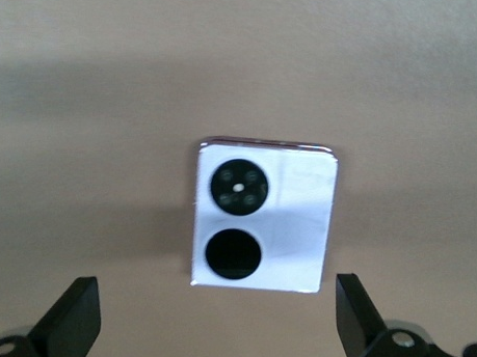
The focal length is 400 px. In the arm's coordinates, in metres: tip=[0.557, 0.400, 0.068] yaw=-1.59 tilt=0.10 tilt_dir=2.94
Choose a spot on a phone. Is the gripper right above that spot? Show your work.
Phone: pixel (265, 215)
Going straight down, the gripper lands at: (225, 228)
Offset right in the picture ≈ 0.022 m
Offset up in the picture ≈ 0.006 m
Picture right, in the arm's axes = (cos(yaw), sin(yaw)) = (cos(-1.59), sin(-1.59)) = (-0.019, -1.000)
Picture up, in the arm's axes = (-sin(yaw), cos(yaw)) = (1.000, -0.019)
Move = offset right × picture right + offset up × picture up = 0.022 × (-0.019, -1.000) + 0.006 × (1.000, -0.019) = (0.006, -0.022) m
New position = tip + move = (0.557, 0.400) + (0.006, -0.022) = (0.563, 0.378) m
Distance to move = √(0.006² + (-0.022)²) = 0.023 m
Lined up (within 0.02 m)? 0.023 ≥ 0.02, so no
